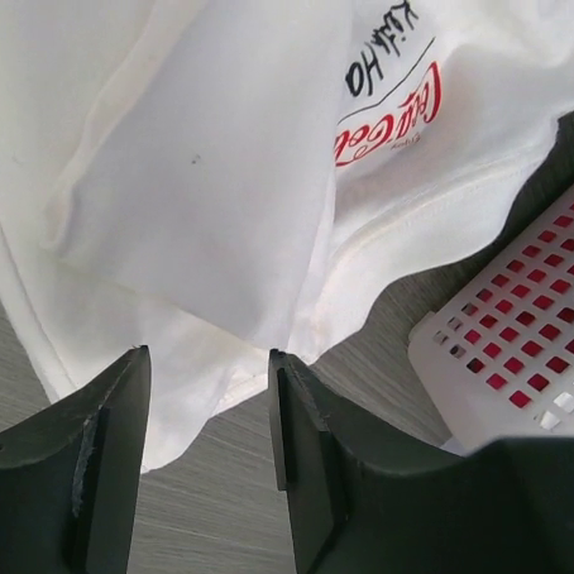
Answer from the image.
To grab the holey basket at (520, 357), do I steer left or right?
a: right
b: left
a
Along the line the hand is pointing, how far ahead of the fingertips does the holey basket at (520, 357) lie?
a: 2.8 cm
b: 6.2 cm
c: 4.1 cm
c
